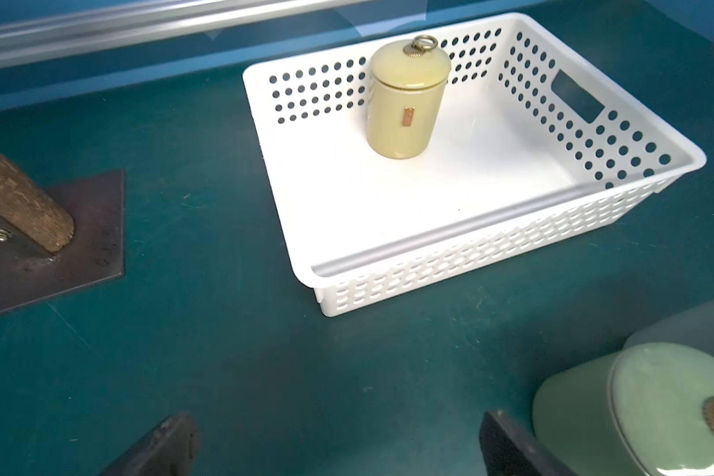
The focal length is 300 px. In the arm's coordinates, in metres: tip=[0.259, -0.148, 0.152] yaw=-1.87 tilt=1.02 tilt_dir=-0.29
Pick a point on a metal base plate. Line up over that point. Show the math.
Metal base plate: at (14, 280)
Where the gripper would land: (342, 433)
Error right in the picture ≈ -0.302 m
Error up in the picture ≈ 0.115 m
Picture right, in the arm's axes = (cos(yaw), sin(yaw)) = (cos(-1.87), sin(-1.87)) = (-0.295, -0.956)
Picture up, in the arm's axes = (-sin(yaw), cos(yaw)) = (0.956, -0.295)
Move = error right * picture right + error up * picture up = -0.302 * (-0.295, -0.956) + 0.115 * (0.956, -0.295) = (0.199, 0.255) m
New position = tip + move = (0.259, -0.148) + (0.199, 0.255) = (0.458, 0.107) m
Distance to move = sqrt(0.199^2 + 0.255^2) = 0.323 m
Lined up before moving (within 0.02 m)? 0.323 >= 0.02, so no
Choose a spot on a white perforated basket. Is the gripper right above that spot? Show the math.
White perforated basket: at (523, 176)
Where the gripper would land: (342, 433)
Error right in the picture ≈ 0.200 m
Error up in the picture ≈ 0.229 m
Picture right, in the arm's axes = (cos(yaw), sin(yaw)) = (cos(-1.87), sin(-1.87)) = (-0.295, -0.956)
Picture up, in the arm's axes = (-sin(yaw), cos(yaw)) = (0.956, -0.295)
Move = error right * picture right + error up * picture up = 0.200 * (-0.295, -0.956) + 0.229 * (0.956, -0.295) = (0.160, -0.259) m
New position = tip + move = (0.259, -0.148) + (0.160, -0.259) = (0.419, -0.407) m
Distance to move = sqrt(0.160^2 + (-0.259)^2) = 0.304 m
Lined up (within 0.02 m)? 0.304 >= 0.02, so no
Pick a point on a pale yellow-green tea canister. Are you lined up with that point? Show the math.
Pale yellow-green tea canister: at (411, 65)
Where the gripper would land: (342, 433)
Error right in the picture ≈ 0.067 m
Error up in the picture ≈ 0.278 m
Picture right, in the arm's axes = (cos(yaw), sin(yaw)) = (cos(-1.87), sin(-1.87)) = (-0.295, -0.956)
Picture up, in the arm's axes = (-sin(yaw), cos(yaw)) = (0.956, -0.295)
Move = error right * picture right + error up * picture up = 0.067 * (-0.295, -0.956) + 0.278 * (0.956, -0.295) = (0.246, -0.146) m
New position = tip + move = (0.259, -0.148) + (0.246, -0.146) = (0.505, -0.294) m
Distance to move = sqrt(0.246^2 + (-0.146)^2) = 0.286 m
Lined up (within 0.02 m)? 0.286 >= 0.02, so no
